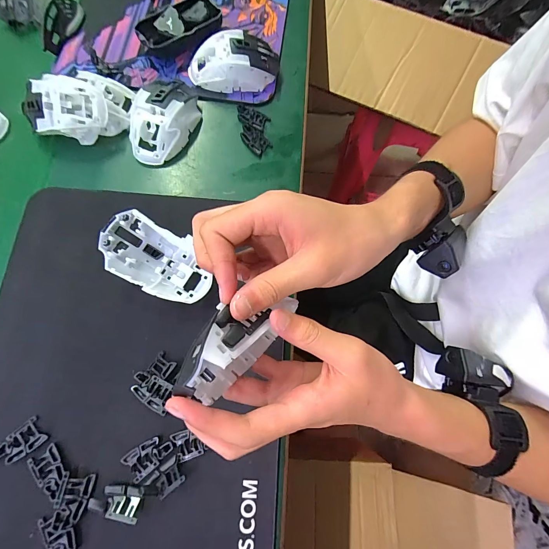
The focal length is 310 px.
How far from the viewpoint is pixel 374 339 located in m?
0.426

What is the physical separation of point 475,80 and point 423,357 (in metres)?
0.469

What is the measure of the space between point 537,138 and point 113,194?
0.416m

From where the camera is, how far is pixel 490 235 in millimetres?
279

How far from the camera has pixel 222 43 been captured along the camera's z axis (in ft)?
1.316

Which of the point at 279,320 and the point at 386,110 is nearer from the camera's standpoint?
the point at 279,320

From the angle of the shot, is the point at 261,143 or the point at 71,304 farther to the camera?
the point at 261,143

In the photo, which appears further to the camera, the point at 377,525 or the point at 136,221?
the point at 377,525

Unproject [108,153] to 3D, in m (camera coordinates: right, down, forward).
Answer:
(-0.206, -0.150, 0.392)

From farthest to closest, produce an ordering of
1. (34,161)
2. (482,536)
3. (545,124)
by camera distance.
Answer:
1. (482,536)
2. (34,161)
3. (545,124)

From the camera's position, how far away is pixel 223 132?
1.328ft

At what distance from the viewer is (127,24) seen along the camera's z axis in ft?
1.464

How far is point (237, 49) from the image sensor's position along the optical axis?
1.291 ft

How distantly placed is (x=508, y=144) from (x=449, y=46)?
1.280 feet

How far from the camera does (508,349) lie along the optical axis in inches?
11.06

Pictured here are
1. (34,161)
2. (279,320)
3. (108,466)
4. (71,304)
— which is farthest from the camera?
(34,161)

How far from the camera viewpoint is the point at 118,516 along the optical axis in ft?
0.847

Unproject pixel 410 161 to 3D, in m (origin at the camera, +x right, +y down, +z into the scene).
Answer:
(0.566, -0.466, 1.282)

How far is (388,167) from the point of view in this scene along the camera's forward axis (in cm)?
123.6

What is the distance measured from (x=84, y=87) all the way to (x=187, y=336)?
298 mm

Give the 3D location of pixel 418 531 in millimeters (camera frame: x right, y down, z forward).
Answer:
(254, 452, 515)

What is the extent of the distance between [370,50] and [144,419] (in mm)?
661

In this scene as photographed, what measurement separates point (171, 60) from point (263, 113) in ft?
0.465
